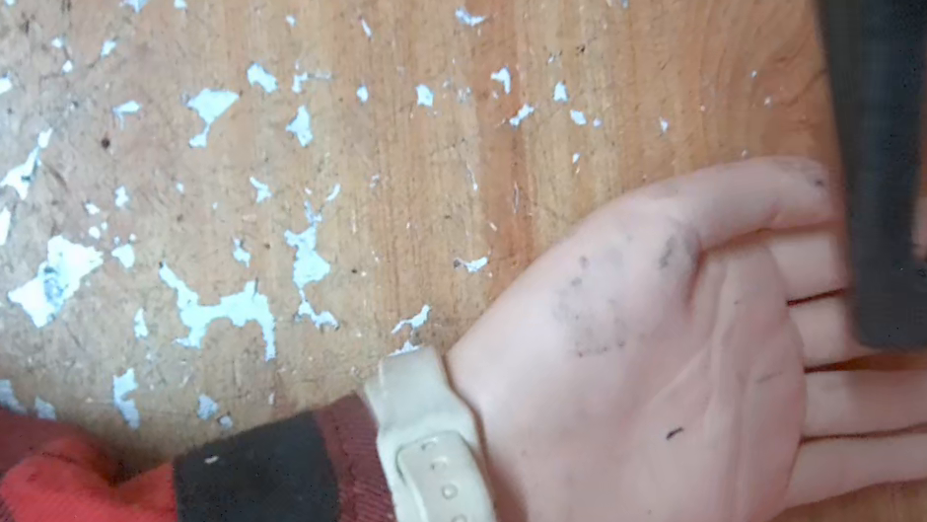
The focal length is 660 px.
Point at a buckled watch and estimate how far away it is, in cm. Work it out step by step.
Pixel: (443, 472)
Edge pixels: (389, 488), (484, 465)
Size in the image = √((484 − 389)² + (488 − 465)²) = 98 px
True size ≈ 2.0 cm
Distance = focal length × true size / size in the image = 660 × 2.0 / 98 = 13.5 cm
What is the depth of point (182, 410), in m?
0.175
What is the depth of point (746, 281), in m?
0.166
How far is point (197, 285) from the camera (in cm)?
17.6
